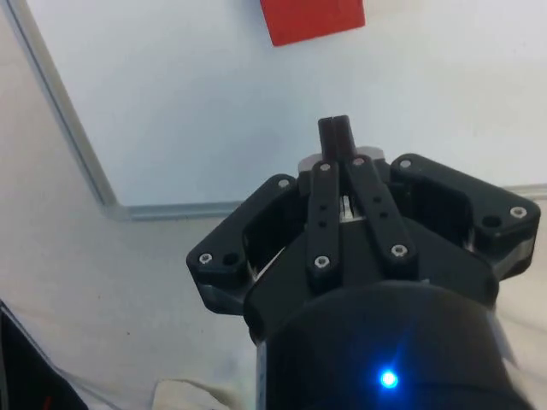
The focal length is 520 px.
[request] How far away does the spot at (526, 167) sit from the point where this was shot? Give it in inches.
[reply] approx. 16.0 inches
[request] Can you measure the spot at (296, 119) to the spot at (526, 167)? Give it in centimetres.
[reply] approx. 18.3 centimetres
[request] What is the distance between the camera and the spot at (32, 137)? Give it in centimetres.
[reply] approx. 41.5 centimetres
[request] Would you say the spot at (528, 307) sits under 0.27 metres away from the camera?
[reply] nope
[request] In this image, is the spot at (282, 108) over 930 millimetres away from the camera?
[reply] nope
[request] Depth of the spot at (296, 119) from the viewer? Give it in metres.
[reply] approx. 0.385 metres
